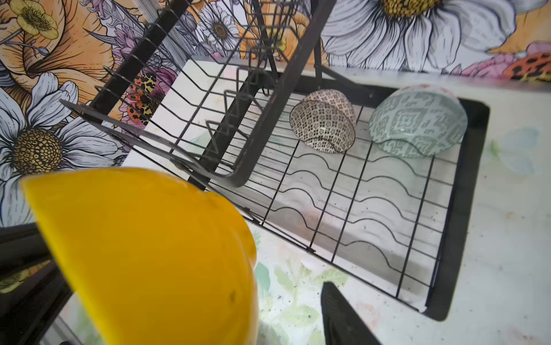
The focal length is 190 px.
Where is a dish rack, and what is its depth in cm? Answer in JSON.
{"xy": [376, 211], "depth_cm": 31.7}
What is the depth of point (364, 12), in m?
0.36
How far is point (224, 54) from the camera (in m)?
0.60
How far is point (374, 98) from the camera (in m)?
0.34
